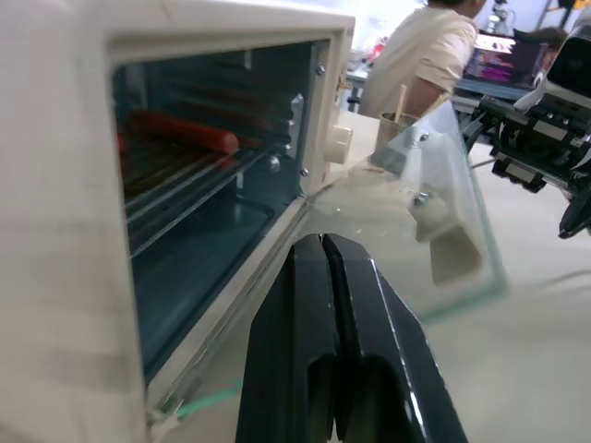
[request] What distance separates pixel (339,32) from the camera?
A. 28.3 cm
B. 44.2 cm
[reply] A. 28.3 cm
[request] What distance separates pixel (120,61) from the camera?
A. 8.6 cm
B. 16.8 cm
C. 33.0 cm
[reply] A. 8.6 cm
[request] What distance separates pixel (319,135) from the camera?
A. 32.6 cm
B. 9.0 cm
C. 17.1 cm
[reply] A. 32.6 cm
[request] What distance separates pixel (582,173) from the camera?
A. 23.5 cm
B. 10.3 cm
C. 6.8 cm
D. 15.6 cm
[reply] A. 23.5 cm
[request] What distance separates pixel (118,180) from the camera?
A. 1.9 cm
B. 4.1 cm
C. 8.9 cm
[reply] C. 8.9 cm
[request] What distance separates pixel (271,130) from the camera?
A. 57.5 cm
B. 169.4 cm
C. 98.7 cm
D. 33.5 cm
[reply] D. 33.5 cm
